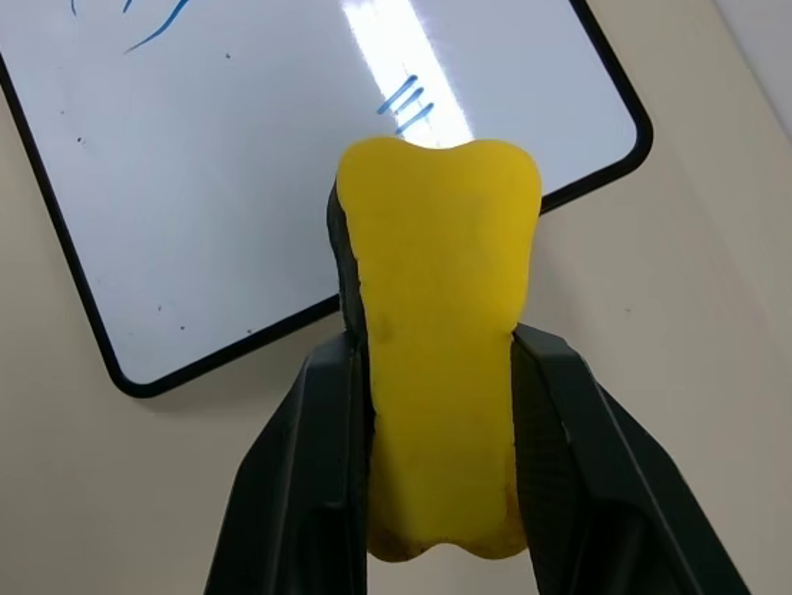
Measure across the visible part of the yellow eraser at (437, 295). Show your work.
True size ≈ 6.6 cm
Opposite edges: (434, 546), (439, 149)
Size in pixels = √((439 − 434)² + (546 − 149)²) = 397 px
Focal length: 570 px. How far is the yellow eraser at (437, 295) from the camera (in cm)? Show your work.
Distance = focal length × true size / size in pixels = 570 × 6.6 / 397 = 9.5 cm
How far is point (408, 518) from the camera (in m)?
0.09
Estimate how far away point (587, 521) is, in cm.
6.3
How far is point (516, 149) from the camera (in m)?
0.10
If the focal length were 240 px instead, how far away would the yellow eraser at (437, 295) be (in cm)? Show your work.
Distance = focal length × true size / size in pixels = 240 × 6.6 / 397 = 4.0 cm
